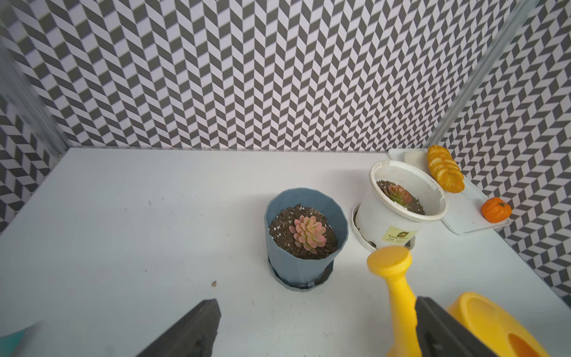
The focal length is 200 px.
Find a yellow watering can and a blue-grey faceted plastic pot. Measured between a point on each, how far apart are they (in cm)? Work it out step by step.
Yellow watering can: at (484, 319), depth ≈ 18.5 cm
Blue-grey faceted plastic pot: at (298, 272), depth ≈ 32.6 cm
Offset across the image ≈ 17.2 cm
Depth offset = 32.6 − 18.5 = 14.1 cm
Distance = √(offset across the image² + depth offset²) = √(17.2² + 14.1²) = 22.2 cm
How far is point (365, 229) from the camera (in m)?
0.47
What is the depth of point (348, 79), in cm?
59.3
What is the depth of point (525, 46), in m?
0.58
